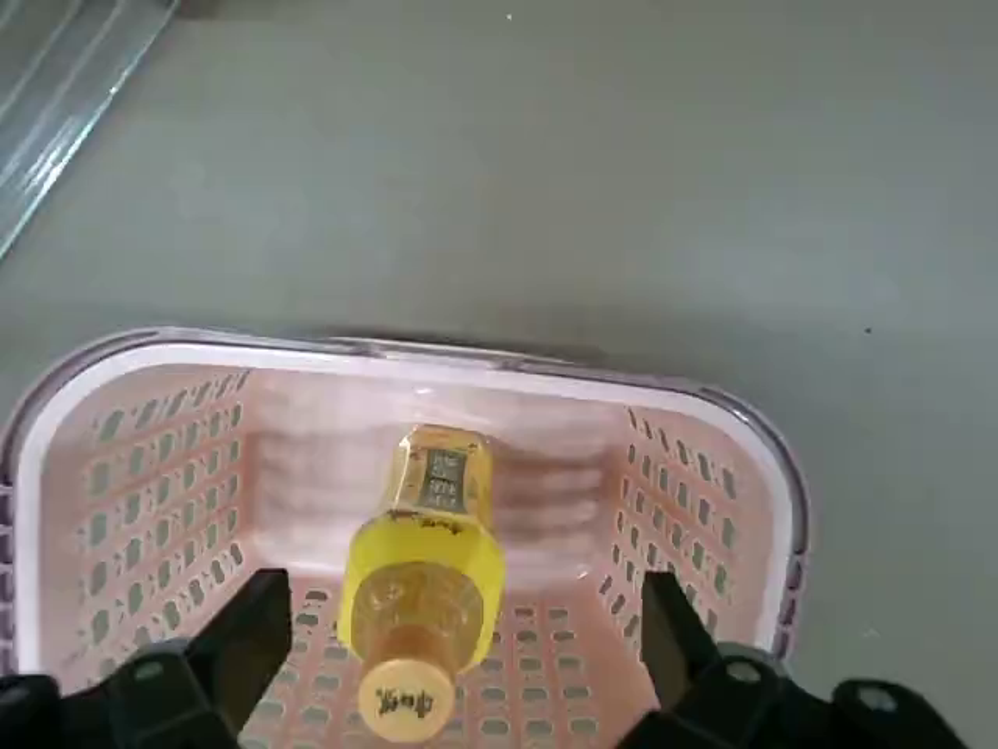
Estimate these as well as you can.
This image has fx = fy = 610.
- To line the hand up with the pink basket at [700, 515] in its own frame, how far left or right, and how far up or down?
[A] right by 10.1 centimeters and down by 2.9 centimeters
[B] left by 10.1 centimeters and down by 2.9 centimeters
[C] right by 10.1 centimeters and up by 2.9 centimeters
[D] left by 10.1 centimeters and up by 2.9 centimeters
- A
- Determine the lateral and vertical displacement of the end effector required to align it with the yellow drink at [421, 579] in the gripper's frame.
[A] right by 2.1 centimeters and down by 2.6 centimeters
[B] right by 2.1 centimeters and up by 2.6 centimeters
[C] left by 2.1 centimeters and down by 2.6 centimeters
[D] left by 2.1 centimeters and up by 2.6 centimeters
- C
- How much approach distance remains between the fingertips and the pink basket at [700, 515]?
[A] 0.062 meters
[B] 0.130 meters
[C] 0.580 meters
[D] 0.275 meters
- B
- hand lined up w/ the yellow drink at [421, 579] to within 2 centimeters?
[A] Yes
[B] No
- B
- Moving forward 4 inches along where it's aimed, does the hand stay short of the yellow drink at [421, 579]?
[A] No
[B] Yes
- A
